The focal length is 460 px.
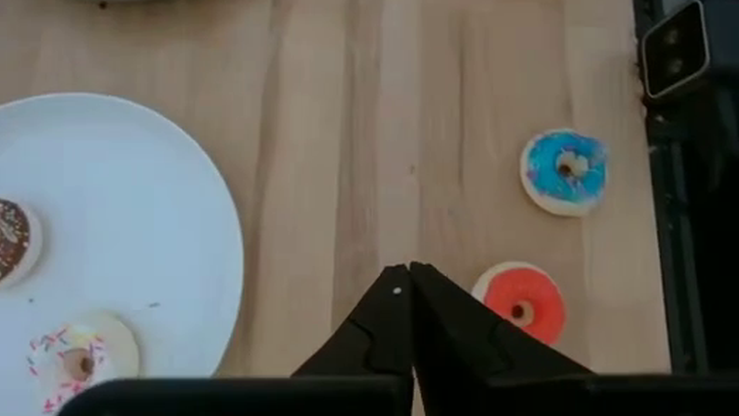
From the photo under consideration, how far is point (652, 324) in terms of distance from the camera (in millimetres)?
260

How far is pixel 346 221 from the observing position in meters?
0.262

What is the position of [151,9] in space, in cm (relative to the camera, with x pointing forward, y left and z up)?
(28.3, 13.9, 12.6)

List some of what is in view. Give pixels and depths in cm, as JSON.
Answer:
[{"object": "small blue donut", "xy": [565, 170], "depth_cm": 25.7}, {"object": "red donut", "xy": [523, 307], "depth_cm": 25.0}]

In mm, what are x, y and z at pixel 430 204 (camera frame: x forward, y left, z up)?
(266, -35, 2)

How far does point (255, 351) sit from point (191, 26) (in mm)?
201

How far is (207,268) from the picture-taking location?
0.245 meters

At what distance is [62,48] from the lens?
275 millimetres

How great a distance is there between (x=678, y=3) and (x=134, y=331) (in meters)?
0.387

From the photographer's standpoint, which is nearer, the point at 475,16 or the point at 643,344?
the point at 643,344

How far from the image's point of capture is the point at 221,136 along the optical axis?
268mm

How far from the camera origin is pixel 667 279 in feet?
0.866

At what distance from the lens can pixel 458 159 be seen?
0.273m

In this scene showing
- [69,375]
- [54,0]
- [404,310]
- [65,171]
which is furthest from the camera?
[54,0]

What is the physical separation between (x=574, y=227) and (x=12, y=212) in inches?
12.13

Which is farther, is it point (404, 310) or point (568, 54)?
point (568, 54)

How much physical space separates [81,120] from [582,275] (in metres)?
0.299

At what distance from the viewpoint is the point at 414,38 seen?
11.30 inches
